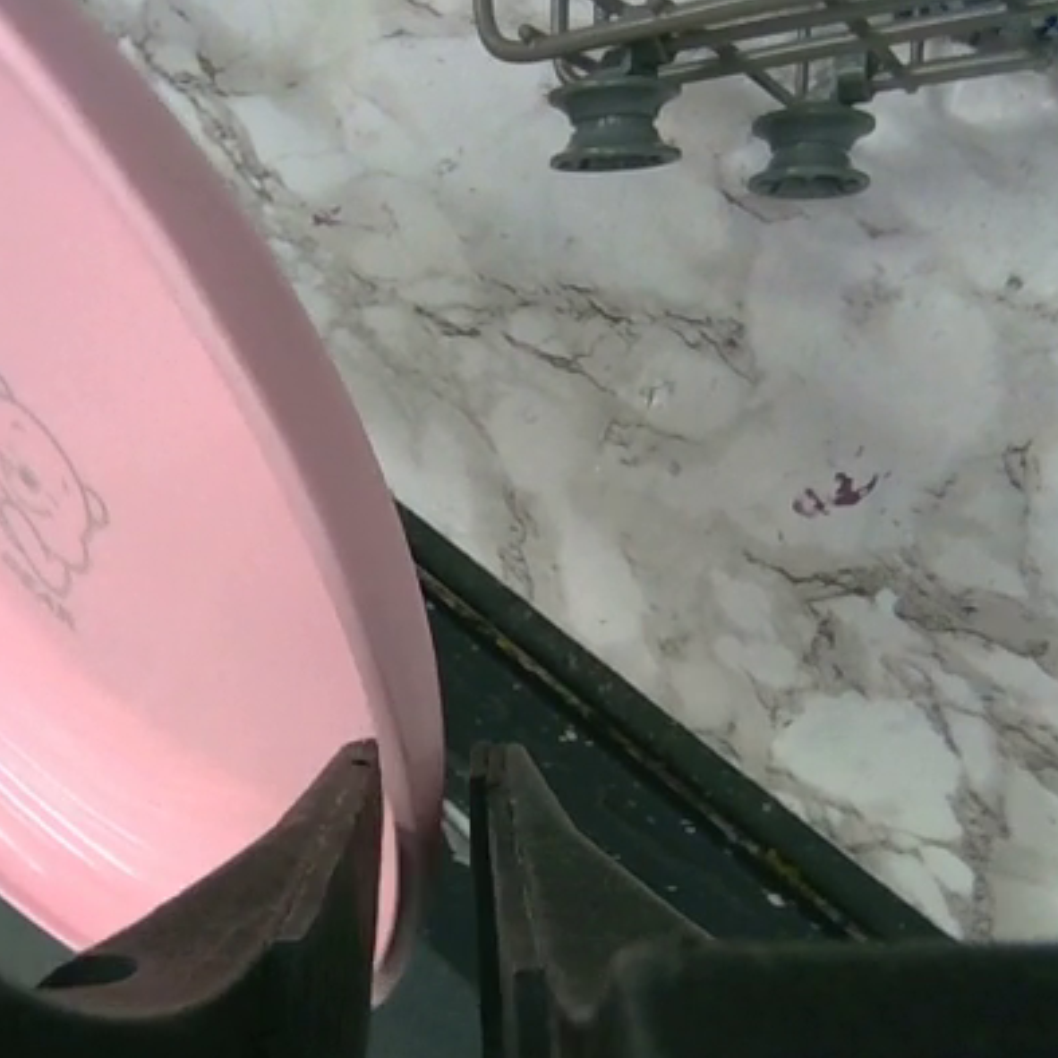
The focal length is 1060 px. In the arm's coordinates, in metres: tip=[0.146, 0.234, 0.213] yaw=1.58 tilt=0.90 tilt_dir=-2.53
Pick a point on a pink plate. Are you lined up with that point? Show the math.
Pink plate: at (98, 597)
Going straight down, the gripper lands at: (865, 592)
Gap right in the image ≈ -0.062 m
Gap up in the image ≈ 0.021 m
Image right, in the arm's axes = (cos(yaw), sin(yaw)) = (cos(1.58), sin(1.58)) = (-0.009, 1.000)
Image up, in the arm's axes = (-sin(yaw), cos(yaw)) = (-1.000, -0.009)
Move = gap right × image right + gap up × image up = -0.062 × (-0.009, 1.000) + 0.021 × (-1.000, -0.009) = (-0.020, -0.062) m
Goal = tip + move = (0.146, 0.234) + (-0.020, -0.062) = (0.126, 0.172) m
Distance to move = √((-0.020)² + (-0.062)²) = 0.065 m
Lined up (within 0.02 m)? 0.065 ≥ 0.02, so no
